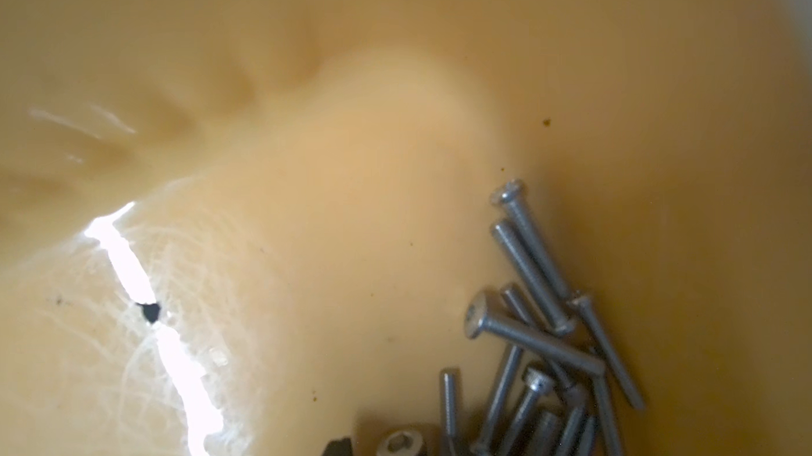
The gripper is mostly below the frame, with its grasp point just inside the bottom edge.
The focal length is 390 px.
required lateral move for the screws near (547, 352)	Right
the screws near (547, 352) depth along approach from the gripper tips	1.7 cm
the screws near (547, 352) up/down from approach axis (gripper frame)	1.5 cm up
